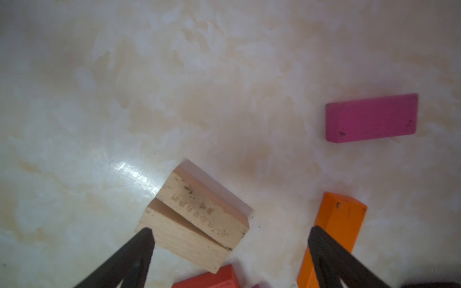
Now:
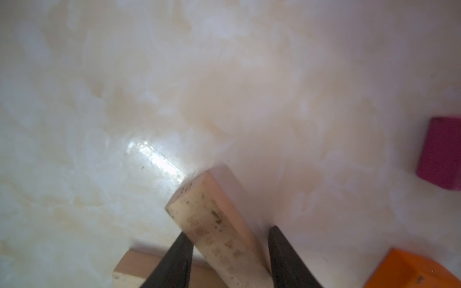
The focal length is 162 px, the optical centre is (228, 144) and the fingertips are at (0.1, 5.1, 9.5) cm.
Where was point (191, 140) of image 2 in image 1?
[186, 132]
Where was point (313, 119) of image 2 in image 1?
[260, 111]
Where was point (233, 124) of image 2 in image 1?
[213, 119]
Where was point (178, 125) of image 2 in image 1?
[177, 123]
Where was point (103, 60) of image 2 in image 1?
[129, 86]
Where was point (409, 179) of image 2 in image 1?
[323, 143]
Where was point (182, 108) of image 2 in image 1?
[180, 112]
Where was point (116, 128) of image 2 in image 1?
[136, 128]
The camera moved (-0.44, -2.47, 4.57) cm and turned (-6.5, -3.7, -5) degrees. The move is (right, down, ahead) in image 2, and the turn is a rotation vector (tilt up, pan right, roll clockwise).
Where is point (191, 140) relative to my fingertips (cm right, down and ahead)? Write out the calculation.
Same point in image 1: (186, 132)
Lens distortion: small
Corrected for the turn = (186, 132) rotated by (6.5, 3.7, 5) degrees = (198, 110)
Parallax in y = 110 - 140 = -30 px
Pixels from centre = 110 - 144 = -34 px
Depth = (focal length * move down - pixels from centre * move ahead) / parallax = (162 * (-2.47) - (-34) * 4.57) / (-30) = (-400.14 - (-155.38)) / (-30) = -244.76 / (-30) = 8.2 cm
Right of the camera = (x - centre x) * depth / focal length = (191 - 228) * 8.2 / 162 = -1.9 cm
Down from the camera = (y - centre y) * depth / focal length = (140 - 144) * 8.2 / 162 = -0.2 cm
From the fingertips = (right, down, depth) - fingertips = (-1.9, -0.2, 8.2) - (0.1, 5.1, 9.5) = (-2.0, -5.3, -1.3) cm
Would the fingertips close on that exact spot? no
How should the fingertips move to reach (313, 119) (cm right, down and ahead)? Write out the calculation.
Same point in image 1: (260, 111)
Lens distortion: small
Corrected for the turn = (260, 111) rotated by (6.5, 3.7, 5) degrees = (276, 94)
Parallax in x = 276 - 313 = -37 px
Pixels from centre = 276 - 228 = 48 px
Depth = (focal length * move right - pixels from centre * move ahead) / parallax = (162 * (-0.44) - 48 * 4.57) / (-37) = (-71.28 - 219.36) / (-37) = -290.64 / (-37) = 7.9 cm
Right of the camera = (x - centre x) * depth / focal length = (313 - 228) * 7.9 / 162 = 4.1 cm
Down from the camera = (y - centre y) * depth / focal length = (119 - 144) * 7.9 / 162 = -1.2 cm
From the fingertips = (right, down, depth) - fingertips = (4.1, -1.2, 7.9) - (0.1, 5.1, 9.5) = (4.0, -6.3, -1.6) cm
Would the fingertips close on that exact spot? no
